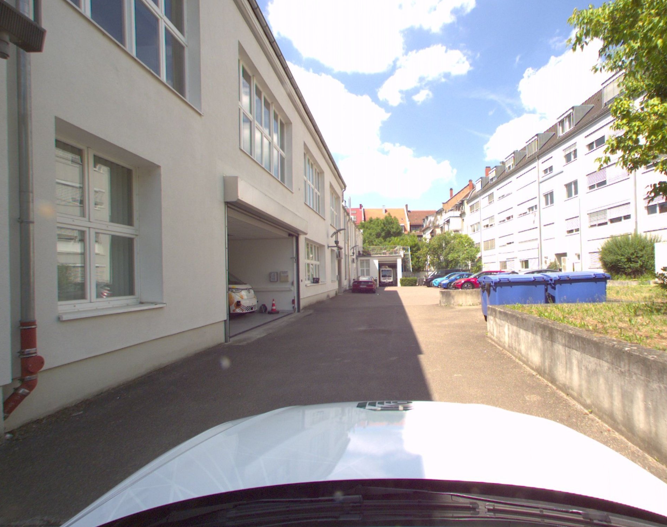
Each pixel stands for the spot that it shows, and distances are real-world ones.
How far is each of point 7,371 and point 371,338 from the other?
5.74 m

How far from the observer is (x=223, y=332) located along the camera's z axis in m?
8.12

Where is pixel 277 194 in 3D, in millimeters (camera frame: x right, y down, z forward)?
(-1816, -2295, 12059)

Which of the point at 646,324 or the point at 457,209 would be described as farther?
the point at 457,209

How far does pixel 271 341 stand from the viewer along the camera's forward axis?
26.3ft

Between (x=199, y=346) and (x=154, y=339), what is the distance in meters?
1.33

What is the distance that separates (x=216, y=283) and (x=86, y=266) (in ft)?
9.06

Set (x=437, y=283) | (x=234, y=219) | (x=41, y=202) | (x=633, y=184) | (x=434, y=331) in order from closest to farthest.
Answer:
1. (x=41, y=202)
2. (x=434, y=331)
3. (x=234, y=219)
4. (x=633, y=184)
5. (x=437, y=283)

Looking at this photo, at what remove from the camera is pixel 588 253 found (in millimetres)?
24464

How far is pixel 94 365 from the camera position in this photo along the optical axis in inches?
189

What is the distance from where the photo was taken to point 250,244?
48.5ft

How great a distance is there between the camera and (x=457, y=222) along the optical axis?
5522cm

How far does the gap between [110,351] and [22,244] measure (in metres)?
1.76

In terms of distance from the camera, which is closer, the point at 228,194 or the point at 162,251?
the point at 162,251

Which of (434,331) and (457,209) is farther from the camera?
(457,209)

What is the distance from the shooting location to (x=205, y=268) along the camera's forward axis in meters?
7.45

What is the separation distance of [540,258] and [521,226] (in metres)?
5.22

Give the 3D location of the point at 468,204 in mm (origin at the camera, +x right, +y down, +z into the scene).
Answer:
(21873, -9384, 52119)

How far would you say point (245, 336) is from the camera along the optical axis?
8.88 metres

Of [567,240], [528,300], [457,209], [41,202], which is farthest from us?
[457,209]

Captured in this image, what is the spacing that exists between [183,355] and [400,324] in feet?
18.8

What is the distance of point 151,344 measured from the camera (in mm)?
5834

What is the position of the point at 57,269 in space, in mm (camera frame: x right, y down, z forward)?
(-3075, 76, 4341)
